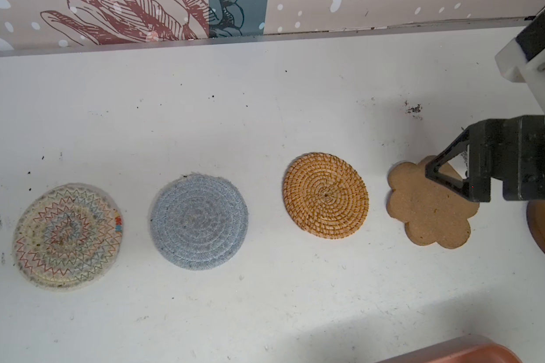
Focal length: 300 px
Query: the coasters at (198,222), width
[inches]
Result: 4.3 inches or so.
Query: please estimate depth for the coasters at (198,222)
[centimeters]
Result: Its depth is about 32.6 centimeters.
